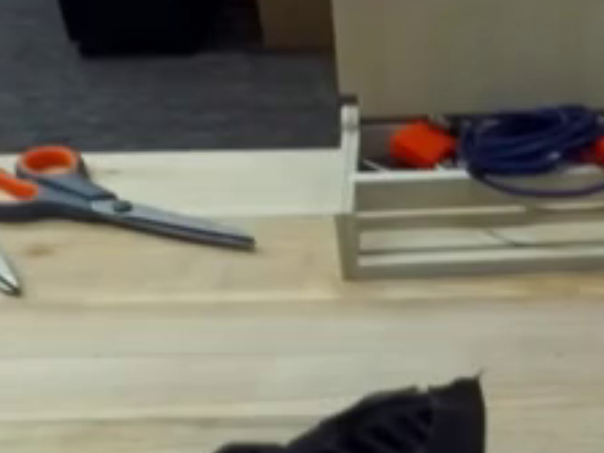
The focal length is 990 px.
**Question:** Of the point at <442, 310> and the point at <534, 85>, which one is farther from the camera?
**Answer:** point at <534, 85>

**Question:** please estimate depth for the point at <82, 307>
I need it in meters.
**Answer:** 0.55

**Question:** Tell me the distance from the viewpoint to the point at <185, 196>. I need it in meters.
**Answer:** 0.65

